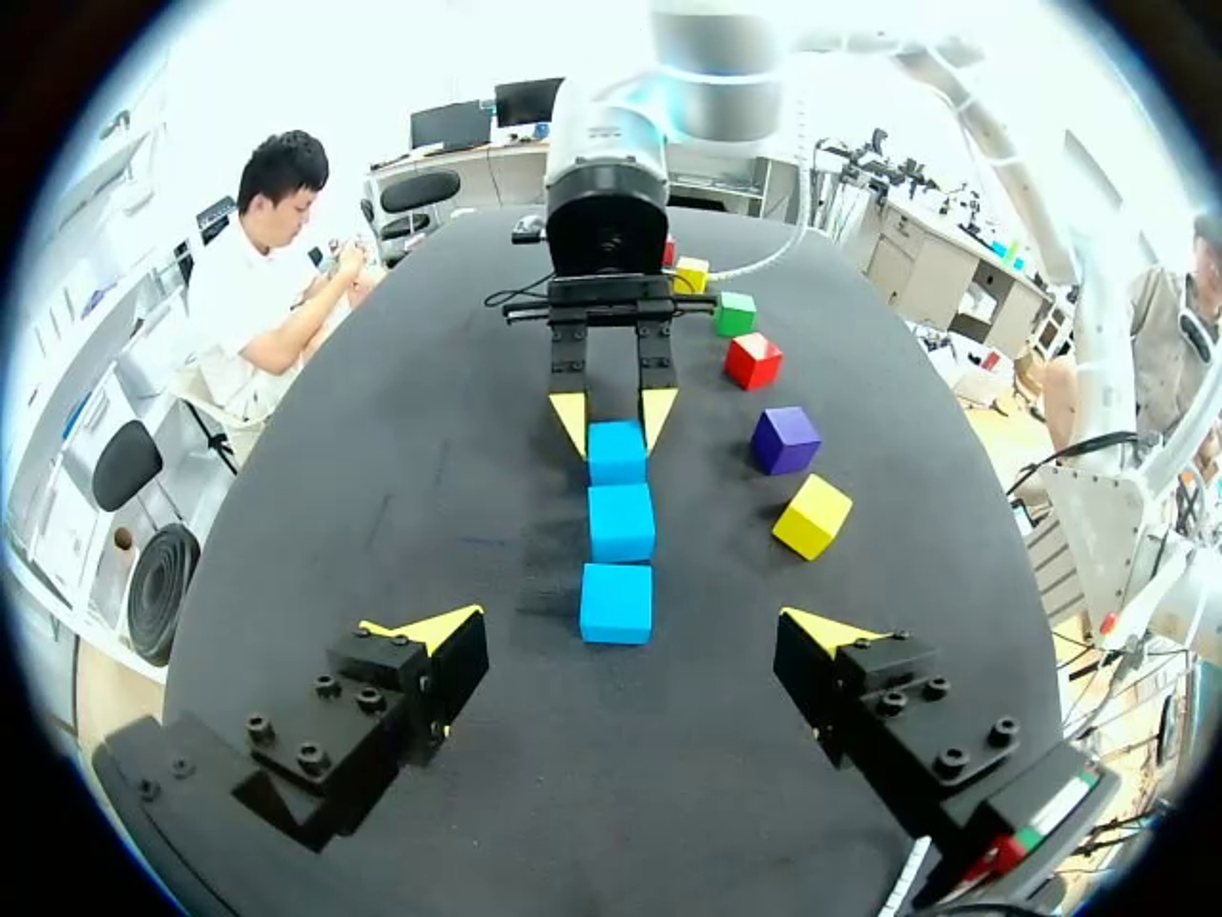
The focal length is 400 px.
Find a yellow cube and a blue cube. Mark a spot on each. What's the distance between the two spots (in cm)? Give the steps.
Yellow cube: pixel (816, 511), depth ~ 19.9 cm
Blue cube: pixel (617, 593), depth ~ 17.1 cm
Offset across the image ~ 11.0 cm
Depth offset = 19.9 - 17.1 = 2.8 cm
Distance = sqrt(offset across the image**2 + depth offset**2) = sqrt(11.0**2 + 2.8**2) = 11.4 cm
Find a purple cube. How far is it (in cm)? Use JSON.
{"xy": [787, 440], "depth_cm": 22.9}
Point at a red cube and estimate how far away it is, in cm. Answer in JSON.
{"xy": [753, 362], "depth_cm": 28.0}
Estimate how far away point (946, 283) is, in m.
1.337
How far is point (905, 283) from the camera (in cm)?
142.7
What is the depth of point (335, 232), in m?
1.539
